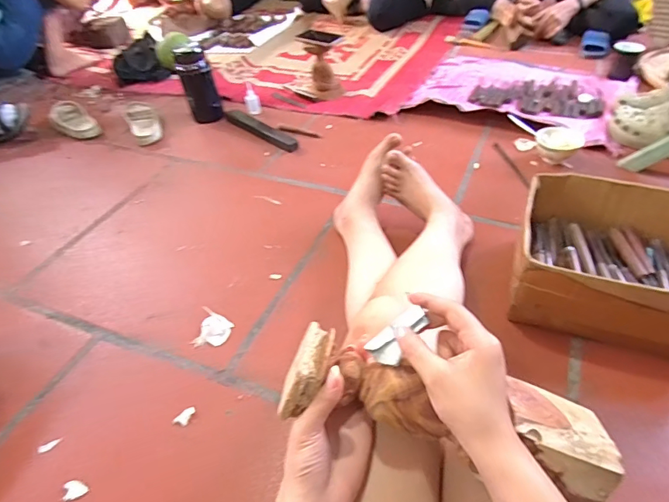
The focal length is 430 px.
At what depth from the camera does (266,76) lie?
1.707m

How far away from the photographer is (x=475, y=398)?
32.1cm

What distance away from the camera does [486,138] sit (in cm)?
114.8

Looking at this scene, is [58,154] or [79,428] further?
[58,154]

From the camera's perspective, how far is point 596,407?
0.615m

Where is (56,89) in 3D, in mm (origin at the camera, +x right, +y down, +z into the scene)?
(-1076, -630, 1773)

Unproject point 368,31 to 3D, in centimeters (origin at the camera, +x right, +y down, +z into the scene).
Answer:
(16.1, -102.3, 199.0)

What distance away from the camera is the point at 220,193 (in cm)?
110.1

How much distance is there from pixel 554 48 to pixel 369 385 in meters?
1.771

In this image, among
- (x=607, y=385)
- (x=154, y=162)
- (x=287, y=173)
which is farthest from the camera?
(x=154, y=162)

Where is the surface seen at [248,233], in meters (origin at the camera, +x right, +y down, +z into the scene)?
(-0.189, -0.040, 0.976)

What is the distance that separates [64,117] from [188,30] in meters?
0.957

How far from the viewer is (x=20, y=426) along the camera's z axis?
69.9 cm

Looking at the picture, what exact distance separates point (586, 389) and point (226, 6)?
2.384 metres

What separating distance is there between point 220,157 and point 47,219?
0.450 metres

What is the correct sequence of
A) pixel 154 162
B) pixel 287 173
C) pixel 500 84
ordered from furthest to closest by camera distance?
pixel 500 84
pixel 154 162
pixel 287 173

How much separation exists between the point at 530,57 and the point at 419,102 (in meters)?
0.656

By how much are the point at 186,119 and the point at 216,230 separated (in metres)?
0.641

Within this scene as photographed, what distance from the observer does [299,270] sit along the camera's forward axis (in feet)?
2.829

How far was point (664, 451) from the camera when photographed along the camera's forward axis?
56.5 centimetres

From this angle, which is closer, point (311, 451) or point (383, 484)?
point (311, 451)

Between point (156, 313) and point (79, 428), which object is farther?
point (156, 313)

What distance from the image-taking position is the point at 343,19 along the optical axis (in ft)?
6.863
